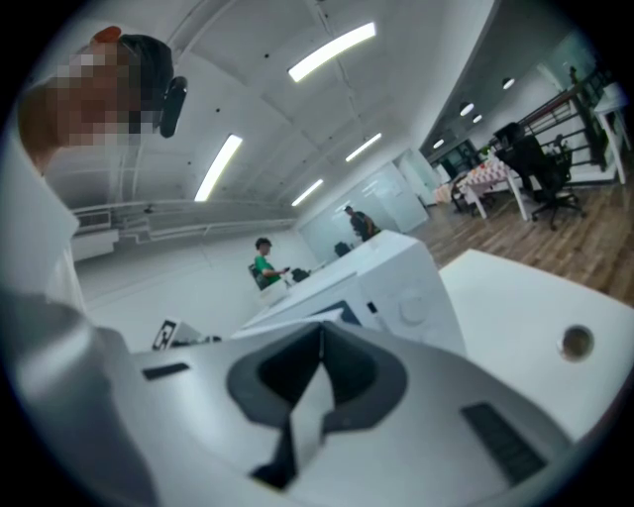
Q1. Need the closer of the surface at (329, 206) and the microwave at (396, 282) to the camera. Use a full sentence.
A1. The nearer to the camera, of the surface at (329, 206) and the microwave at (396, 282), is the microwave at (396, 282).

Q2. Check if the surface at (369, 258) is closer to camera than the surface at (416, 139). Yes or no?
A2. Yes.

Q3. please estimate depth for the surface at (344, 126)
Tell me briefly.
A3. The surface at (344, 126) is at a depth of 3.63 m.

